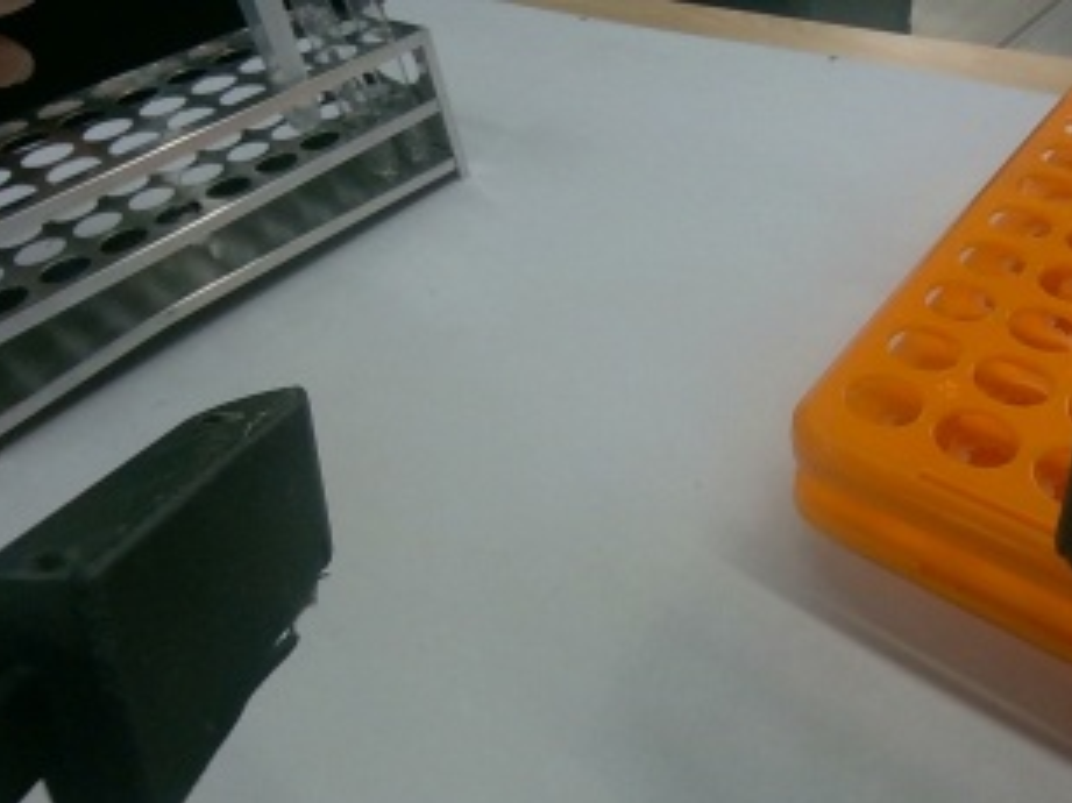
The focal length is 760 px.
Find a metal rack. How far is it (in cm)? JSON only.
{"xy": [64, 200], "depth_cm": 26.4}
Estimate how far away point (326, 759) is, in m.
0.184
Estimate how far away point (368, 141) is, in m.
0.344
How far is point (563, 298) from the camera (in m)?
0.308
